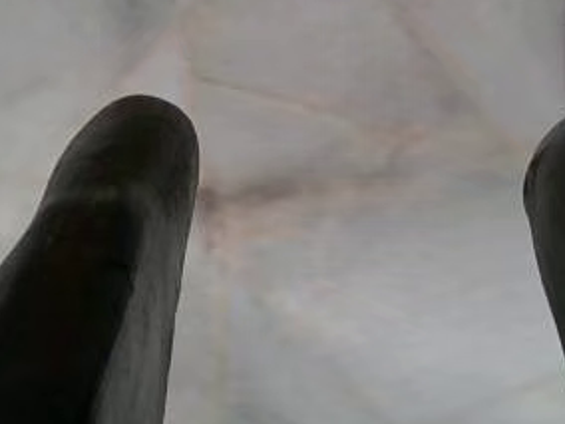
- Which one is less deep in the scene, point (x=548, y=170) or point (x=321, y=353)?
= point (x=548, y=170)
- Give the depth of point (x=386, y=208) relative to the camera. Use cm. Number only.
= 66
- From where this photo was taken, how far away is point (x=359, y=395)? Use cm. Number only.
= 71
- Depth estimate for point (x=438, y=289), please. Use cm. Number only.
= 67
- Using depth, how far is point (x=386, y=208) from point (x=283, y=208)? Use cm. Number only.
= 8
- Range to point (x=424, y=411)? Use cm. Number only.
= 70
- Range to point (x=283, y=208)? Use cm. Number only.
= 67
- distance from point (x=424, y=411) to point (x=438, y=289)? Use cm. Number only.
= 11
